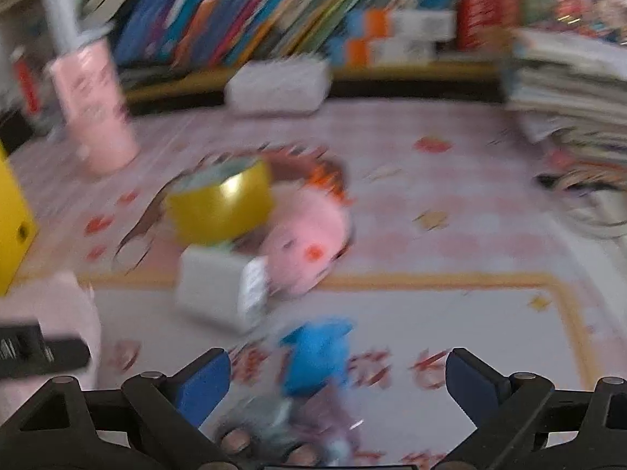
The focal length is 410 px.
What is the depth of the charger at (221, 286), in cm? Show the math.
Real size ~ 4.7 cm
Edge pixels: (211, 321), (233, 250)
Apparent size = sqrt((233 - 211)**2 + (321 - 250)**2) = 74 px
Distance from the camera = focal length * real size / apparent size = 410 * 4.7 / 74 = 26.0 cm
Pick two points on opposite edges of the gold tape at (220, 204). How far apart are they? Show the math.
Real size ~ 8.3 cm
Edge pixels: (174, 226), (270, 179)
Apparent size = sqrt((270 - 174)**2 + (226 - 179)**2) = 107 px
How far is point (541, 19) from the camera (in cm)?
46.6
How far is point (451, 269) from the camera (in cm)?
27.9
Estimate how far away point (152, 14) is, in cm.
55.2
